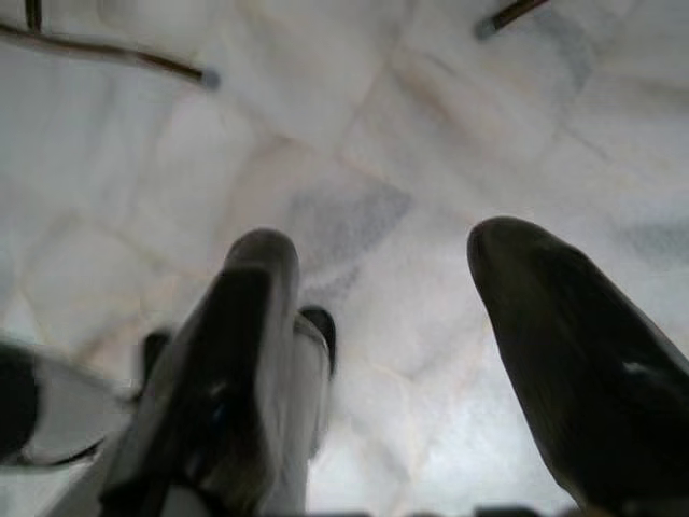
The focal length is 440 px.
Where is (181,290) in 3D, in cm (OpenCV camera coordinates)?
(-25.3, 5.6, 65.9)

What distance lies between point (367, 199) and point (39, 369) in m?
0.454

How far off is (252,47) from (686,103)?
0.670 m

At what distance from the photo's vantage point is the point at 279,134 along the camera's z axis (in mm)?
670

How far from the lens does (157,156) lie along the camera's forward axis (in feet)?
2.236

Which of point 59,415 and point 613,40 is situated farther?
point 613,40

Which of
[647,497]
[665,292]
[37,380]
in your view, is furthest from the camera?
[665,292]

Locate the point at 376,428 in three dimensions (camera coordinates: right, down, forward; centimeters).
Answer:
(4.4, 25.4, 62.8)

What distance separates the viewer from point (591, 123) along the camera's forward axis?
64.9 cm

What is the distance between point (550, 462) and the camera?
77mm

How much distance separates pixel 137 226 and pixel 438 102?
0.507 metres

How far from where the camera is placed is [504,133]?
2.142ft

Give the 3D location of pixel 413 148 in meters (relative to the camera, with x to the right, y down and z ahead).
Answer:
(0.103, -0.161, 0.657)

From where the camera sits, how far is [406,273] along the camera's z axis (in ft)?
2.108

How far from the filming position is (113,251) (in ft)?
2.206

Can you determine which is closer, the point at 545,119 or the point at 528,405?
the point at 528,405

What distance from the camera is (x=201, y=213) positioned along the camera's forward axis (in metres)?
0.667

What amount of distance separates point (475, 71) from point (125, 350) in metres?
0.688

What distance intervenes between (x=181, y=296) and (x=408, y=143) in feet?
1.374

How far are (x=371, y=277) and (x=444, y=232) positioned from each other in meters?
0.127

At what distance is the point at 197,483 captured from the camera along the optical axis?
66 mm

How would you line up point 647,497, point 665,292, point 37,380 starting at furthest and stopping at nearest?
1. point 665,292
2. point 37,380
3. point 647,497

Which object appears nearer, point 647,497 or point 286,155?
point 647,497
